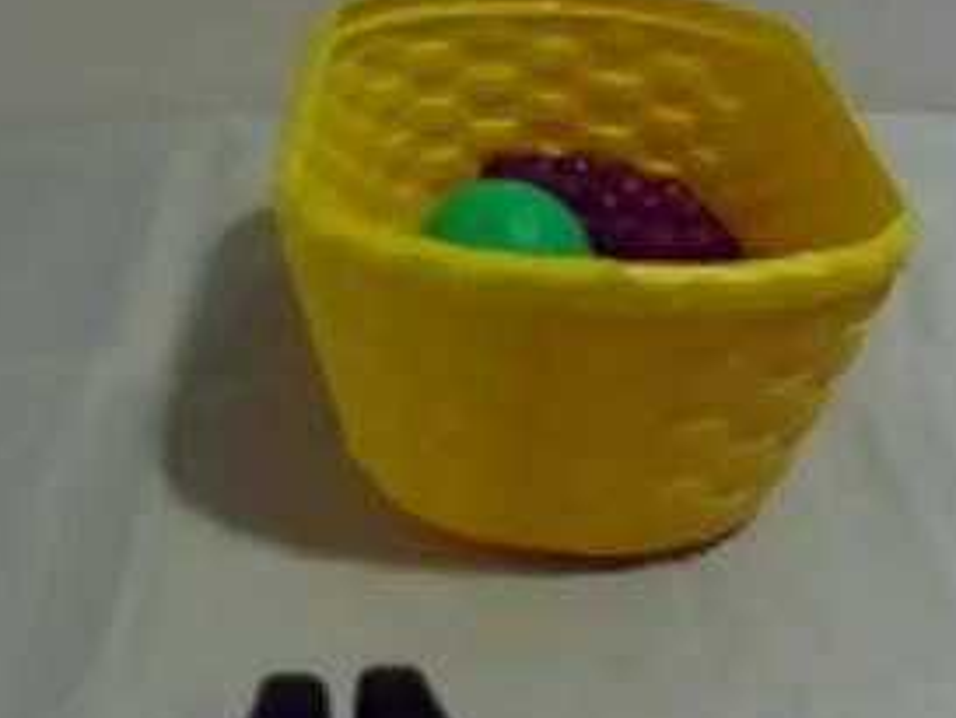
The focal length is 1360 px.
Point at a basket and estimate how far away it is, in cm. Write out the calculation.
Pixel: (583, 394)
Endpoints: (286, 242), (879, 296)
Apparent size = √((879 - 286)² + (296 - 242)²) = 595 px
Real size ≈ 16.7 cm
Depth = focal length · real size / apparent size = 1360 · 16.7 / 595 = 38.2 cm
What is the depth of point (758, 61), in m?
0.49
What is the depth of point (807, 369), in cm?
36.7
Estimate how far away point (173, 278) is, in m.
0.57
